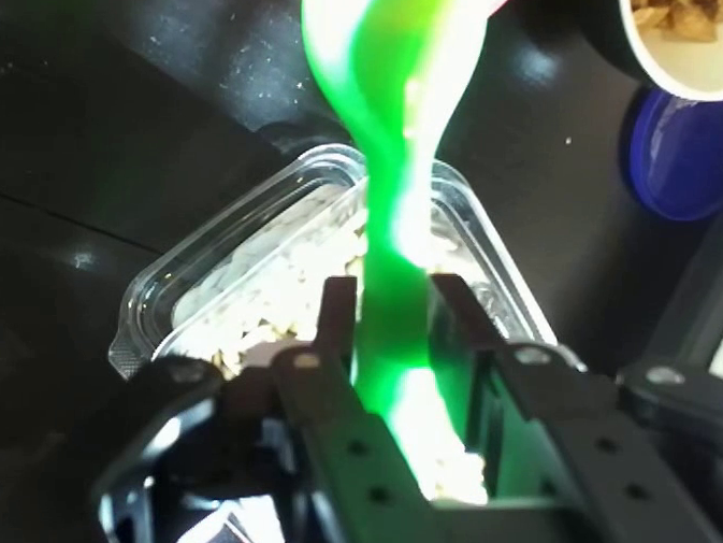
The camera sees point [316, 151] at a depth of 13.0 in.
Along the camera's viewing axis, point [689, 20] is 14.1 in out.
Of the two, point [167, 496] and point [309, 200], the farther is point [309, 200].
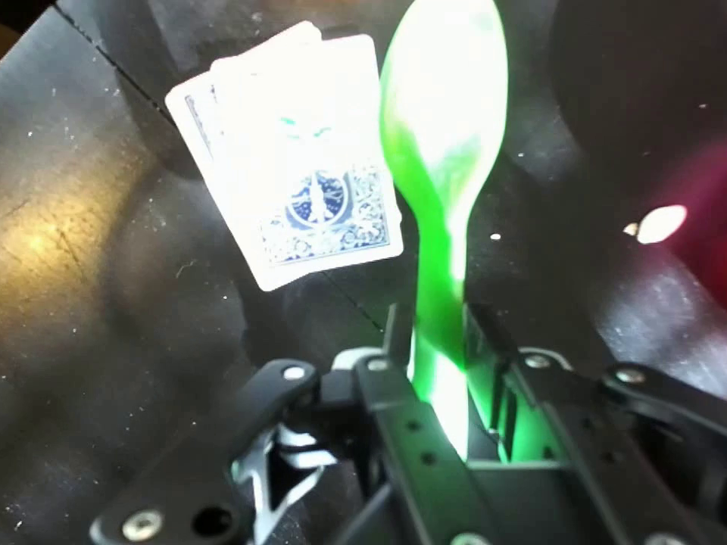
The camera sees point [372, 115] at a depth of 8.7 in.
Along the camera's viewing axis, point [606, 450] is 3.6 in out.
Of the two, point [485, 91] and point [132, 269], the farther is point [132, 269].
